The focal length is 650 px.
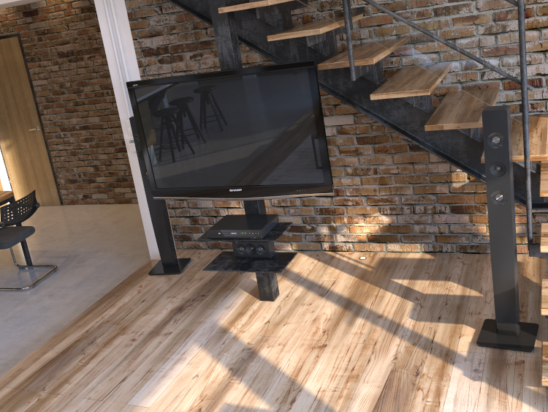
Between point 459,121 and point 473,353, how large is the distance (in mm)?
1168

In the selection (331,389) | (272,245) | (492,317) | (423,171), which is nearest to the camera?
(331,389)

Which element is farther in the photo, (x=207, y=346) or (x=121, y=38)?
(x=121, y=38)

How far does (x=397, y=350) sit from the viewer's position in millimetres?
3456

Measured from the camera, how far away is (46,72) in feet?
24.3

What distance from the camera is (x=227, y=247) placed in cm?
517

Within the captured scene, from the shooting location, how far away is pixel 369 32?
3.23m

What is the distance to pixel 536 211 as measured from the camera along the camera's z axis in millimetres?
4197

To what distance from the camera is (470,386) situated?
3077 millimetres

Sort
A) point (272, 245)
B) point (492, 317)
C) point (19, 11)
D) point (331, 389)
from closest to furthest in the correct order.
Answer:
1. point (331, 389)
2. point (492, 317)
3. point (272, 245)
4. point (19, 11)

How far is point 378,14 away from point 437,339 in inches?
67.4

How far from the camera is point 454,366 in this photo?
10.6 ft

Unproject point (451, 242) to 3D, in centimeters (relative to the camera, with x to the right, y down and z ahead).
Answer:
(120, 25, 448)

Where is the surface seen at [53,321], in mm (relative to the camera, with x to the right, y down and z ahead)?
(-1669, 875, 4858)

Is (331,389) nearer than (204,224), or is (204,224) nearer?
(331,389)

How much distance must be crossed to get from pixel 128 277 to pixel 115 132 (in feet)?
8.74

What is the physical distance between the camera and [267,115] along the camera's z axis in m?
3.60

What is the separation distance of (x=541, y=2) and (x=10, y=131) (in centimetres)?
636

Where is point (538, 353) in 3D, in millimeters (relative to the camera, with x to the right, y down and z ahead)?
(1293, 719, 3256)

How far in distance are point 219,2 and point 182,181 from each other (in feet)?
3.58

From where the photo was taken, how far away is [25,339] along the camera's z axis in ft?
15.2

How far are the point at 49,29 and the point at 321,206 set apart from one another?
169 inches
